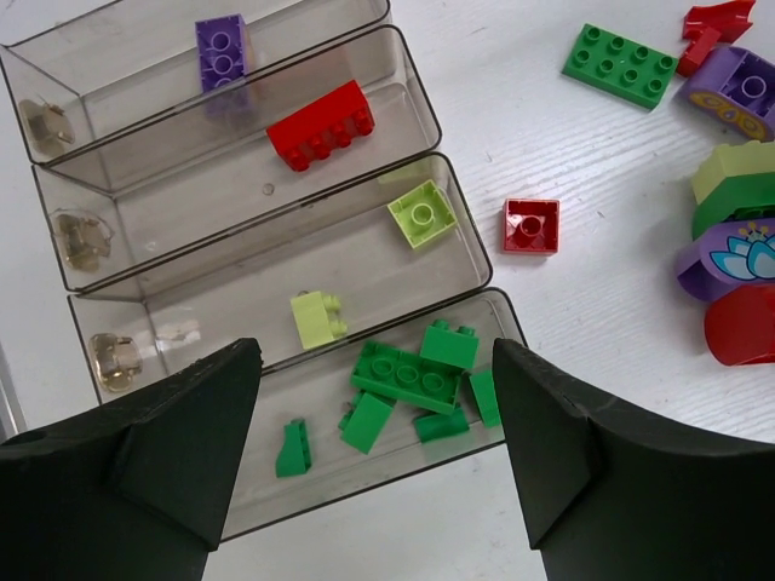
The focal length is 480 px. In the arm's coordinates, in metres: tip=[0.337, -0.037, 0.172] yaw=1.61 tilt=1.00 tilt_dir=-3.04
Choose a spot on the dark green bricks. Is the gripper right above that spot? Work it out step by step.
Dark green bricks: at (406, 375)
Spot straight below the gripper: (408, 349)
Gap right in the picture ≈ -0.001 m
Gap up in the picture ≈ -0.016 m
Picture right, in the arm's axes = (cos(yaw), sin(yaw)) = (cos(1.61), sin(1.61)) = (-0.039, 0.999)
Picture up, in the arm's axes = (-sin(yaw), cos(yaw)) = (-0.999, -0.039)
Move = gap right × picture right + gap up × picture up = -0.001 × (-0.039, 0.999) + (-0.016) × (-0.999, -0.039) = (0.016, 0.000) m
Goal = tip + move = (0.337, -0.037) + (0.016, 0.000) = (0.353, -0.037) m
Distance to move = √(0.016² + 0.000²) = 0.016 m
Lined up (within 0.02 m)? 0.016 < 0.02, so yes
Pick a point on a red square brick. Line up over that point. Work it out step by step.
Red square brick: at (530, 225)
Spot straight below the gripper: (408, 349)
Gap right in the picture ≈ 0.077 m
Gap up in the picture ≈ 0.074 m
Picture right, in the arm's axes = (cos(yaw), sin(yaw)) = (cos(1.61), sin(1.61)) = (-0.039, 0.999)
Picture up, in the arm's axes = (-sin(yaw), cos(yaw)) = (-0.999, -0.039)
Move = gap right × picture right + gap up × picture up = 0.077 × (-0.039, 0.999) + 0.074 × (-0.999, -0.039) = (-0.077, 0.074) m
Goal = tip + move = (0.337, -0.037) + (-0.077, 0.074) = (0.260, 0.037) m
Distance to move = √((-0.077)² + 0.074²) = 0.107 m
Already lined up (within 0.02 m)? 0.107 ≥ 0.02, so no
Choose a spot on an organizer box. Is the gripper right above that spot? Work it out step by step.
Organizer box: at (466, 230)
Spot straight below the gripper: (408, 349)
Gap right in the picture ≈ 0.039 m
Gap up in the picture ≈ 0.076 m
Picture right, in the arm's axes = (cos(yaw), sin(yaw)) = (cos(1.61), sin(1.61)) = (-0.039, 0.999)
Picture up, in the arm's axes = (-sin(yaw), cos(yaw)) = (-0.999, -0.039)
Move = gap right × picture right + gap up × picture up = 0.039 × (-0.039, 0.999) + 0.076 × (-0.999, -0.039) = (-0.077, 0.036) m
Goal = tip + move = (0.337, -0.037) + (-0.077, 0.036) = (0.260, -0.001) m
Distance to move = √((-0.077)² + 0.036²) = 0.085 m
Lined up (within 0.02 m)? 0.085 ≥ 0.02, so no
